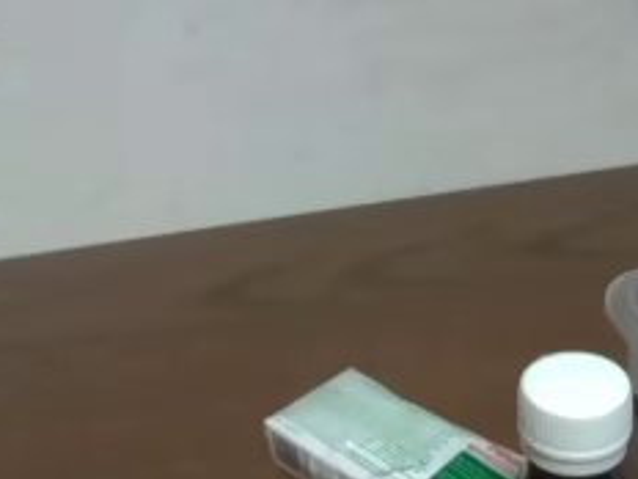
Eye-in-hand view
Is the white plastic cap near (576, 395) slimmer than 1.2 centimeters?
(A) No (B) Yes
A
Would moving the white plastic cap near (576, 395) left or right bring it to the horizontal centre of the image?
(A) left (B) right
A
